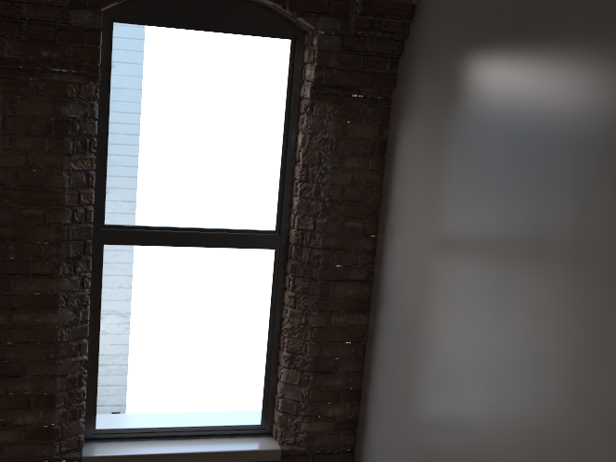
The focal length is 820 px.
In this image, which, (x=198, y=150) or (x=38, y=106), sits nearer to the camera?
(x=38, y=106)

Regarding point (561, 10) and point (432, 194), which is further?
point (432, 194)

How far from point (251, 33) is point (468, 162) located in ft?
4.26

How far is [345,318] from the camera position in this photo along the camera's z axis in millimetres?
4012

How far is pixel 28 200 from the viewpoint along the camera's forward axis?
3505mm

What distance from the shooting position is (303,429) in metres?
4.08

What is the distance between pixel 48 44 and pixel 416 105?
5.15 ft

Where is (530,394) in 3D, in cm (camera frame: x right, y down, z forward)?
(71, 52, 264)

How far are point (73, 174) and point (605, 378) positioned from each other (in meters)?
2.33

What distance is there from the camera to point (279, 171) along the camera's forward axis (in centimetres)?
398

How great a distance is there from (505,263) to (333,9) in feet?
4.89

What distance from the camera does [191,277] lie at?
3944 millimetres

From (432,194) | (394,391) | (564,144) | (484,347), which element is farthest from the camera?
(394,391)

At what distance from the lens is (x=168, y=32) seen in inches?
146

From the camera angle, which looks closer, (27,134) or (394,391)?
(27,134)

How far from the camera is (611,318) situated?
226 cm

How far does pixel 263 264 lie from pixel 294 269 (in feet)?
0.56

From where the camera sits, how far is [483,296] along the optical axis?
295cm

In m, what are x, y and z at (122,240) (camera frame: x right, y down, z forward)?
(-0.86, 0.05, 3.81)

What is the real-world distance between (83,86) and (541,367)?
220cm

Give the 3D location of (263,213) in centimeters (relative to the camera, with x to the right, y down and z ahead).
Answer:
(-22, -8, 400)

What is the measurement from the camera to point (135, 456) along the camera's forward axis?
12.7 ft

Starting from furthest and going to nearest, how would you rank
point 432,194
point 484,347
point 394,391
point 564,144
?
point 394,391, point 432,194, point 484,347, point 564,144
